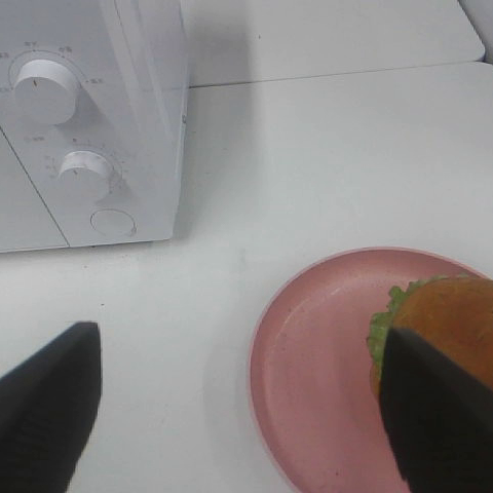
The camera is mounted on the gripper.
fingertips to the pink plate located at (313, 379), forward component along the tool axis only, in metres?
0.198 m in the pointing direction.
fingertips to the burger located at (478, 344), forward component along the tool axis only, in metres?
0.121 m in the pointing direction.
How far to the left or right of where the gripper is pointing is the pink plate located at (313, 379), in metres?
0.052 m right or so.
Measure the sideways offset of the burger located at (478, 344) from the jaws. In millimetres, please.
Probably 121 mm right.
